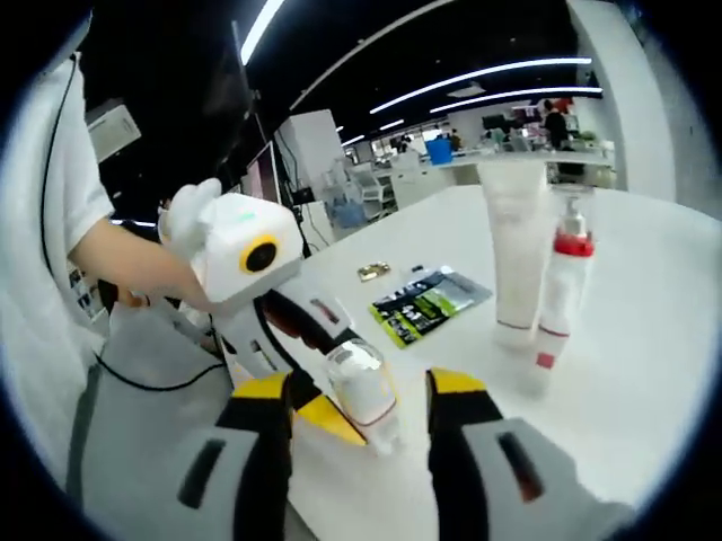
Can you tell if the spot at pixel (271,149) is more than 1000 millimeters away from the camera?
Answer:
no
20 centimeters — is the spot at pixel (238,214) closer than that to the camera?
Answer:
yes
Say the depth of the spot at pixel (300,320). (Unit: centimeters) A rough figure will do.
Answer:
17
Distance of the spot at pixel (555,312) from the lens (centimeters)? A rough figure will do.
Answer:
11
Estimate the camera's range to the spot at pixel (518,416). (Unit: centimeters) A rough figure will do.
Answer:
14
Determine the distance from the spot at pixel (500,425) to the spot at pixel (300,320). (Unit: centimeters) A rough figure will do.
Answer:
14
